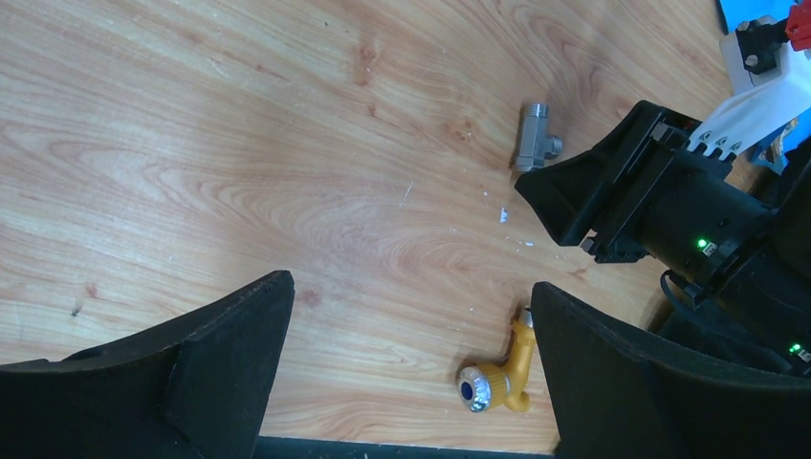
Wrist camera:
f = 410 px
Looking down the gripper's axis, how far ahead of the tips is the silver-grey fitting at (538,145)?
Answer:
Approximately 0.187 meters.
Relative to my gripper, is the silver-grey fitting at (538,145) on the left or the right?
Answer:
Right.
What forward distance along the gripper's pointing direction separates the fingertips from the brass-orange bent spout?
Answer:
Approximately 0.046 meters.
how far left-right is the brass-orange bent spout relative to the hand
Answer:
0.066 meters to the right.
